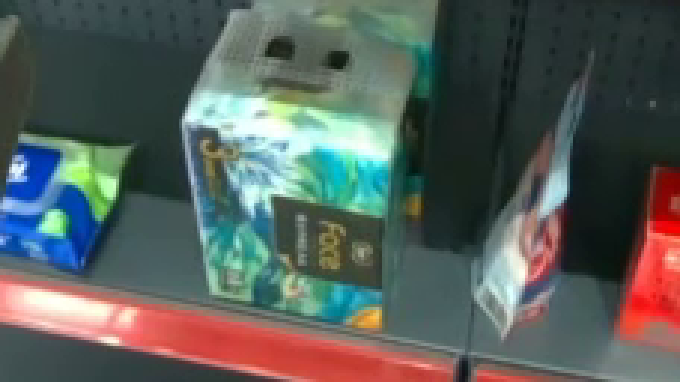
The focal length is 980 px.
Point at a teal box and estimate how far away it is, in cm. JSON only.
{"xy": [296, 105], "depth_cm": 61.4}
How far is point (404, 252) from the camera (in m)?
0.76
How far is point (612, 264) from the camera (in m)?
0.77
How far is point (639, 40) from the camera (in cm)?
80.2
